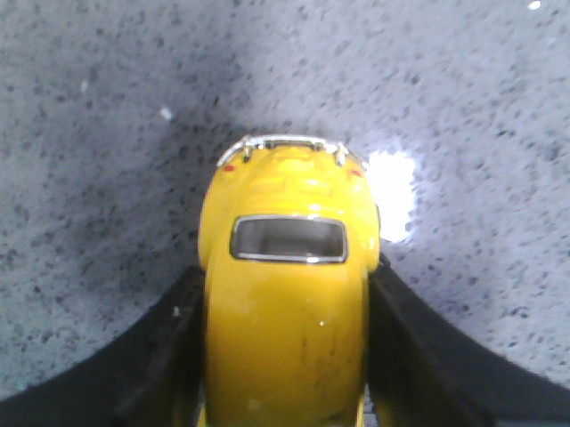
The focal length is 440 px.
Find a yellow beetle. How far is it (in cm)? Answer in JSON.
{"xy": [289, 240], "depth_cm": 9.3}
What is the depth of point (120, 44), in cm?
12.1
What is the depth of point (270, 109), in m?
0.123
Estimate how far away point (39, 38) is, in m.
0.121
